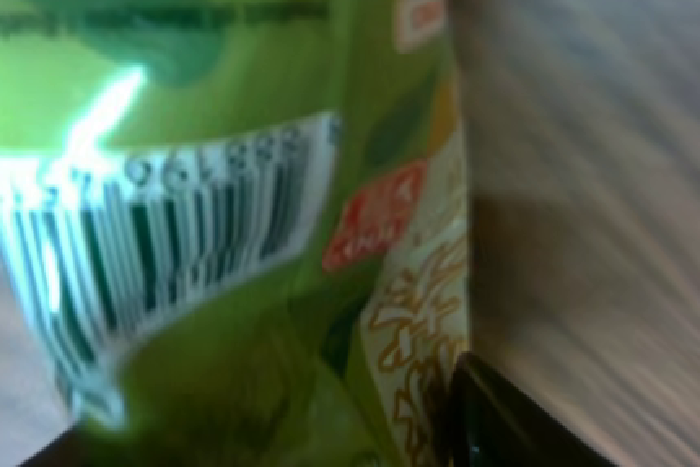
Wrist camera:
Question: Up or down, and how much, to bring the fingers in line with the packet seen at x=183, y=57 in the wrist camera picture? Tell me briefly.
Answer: 0.061 m up in the tool frame.

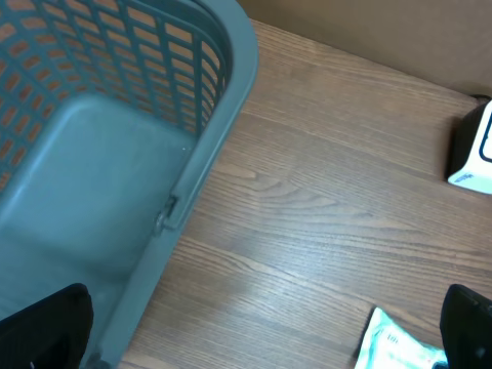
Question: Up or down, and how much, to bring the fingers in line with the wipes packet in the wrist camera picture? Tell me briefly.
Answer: 0.334 m down in the tool frame.

